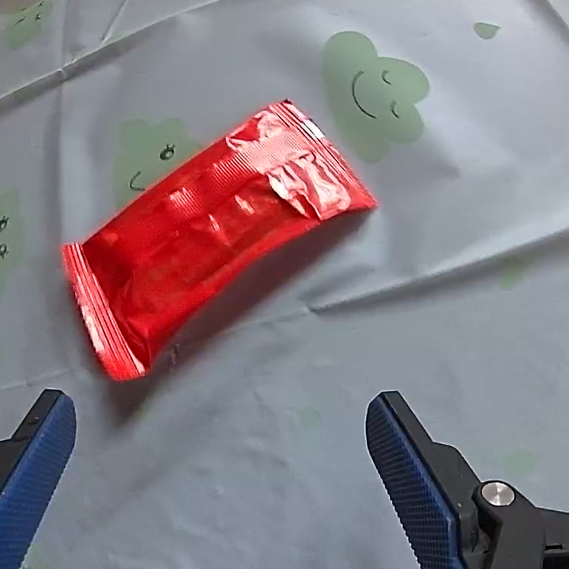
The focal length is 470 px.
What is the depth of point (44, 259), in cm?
20.0
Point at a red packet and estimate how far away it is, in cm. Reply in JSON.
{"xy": [271, 178], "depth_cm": 16.7}
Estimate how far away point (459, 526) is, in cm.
6.3
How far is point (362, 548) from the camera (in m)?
0.13
